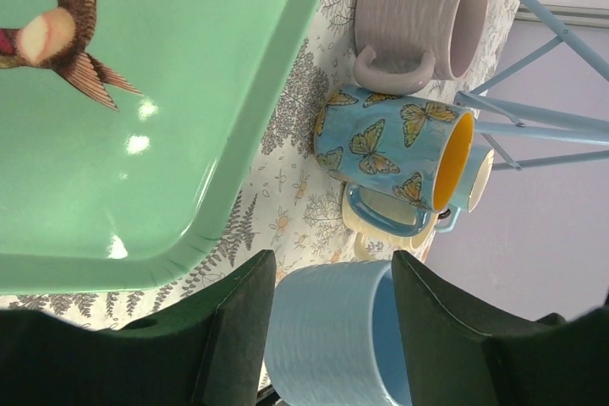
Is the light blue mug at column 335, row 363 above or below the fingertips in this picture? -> In the picture, the light blue mug at column 335, row 363 is below the fingertips.
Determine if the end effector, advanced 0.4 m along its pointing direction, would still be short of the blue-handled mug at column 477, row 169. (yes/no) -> No
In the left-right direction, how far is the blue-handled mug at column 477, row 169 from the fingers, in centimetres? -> My estimate is 15.7 cm right.
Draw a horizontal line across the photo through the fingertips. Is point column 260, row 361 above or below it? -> In the photo, point column 260, row 361 is below the fingertips.
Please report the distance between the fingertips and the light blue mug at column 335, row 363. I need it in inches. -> I'd put it at 3.5 in.
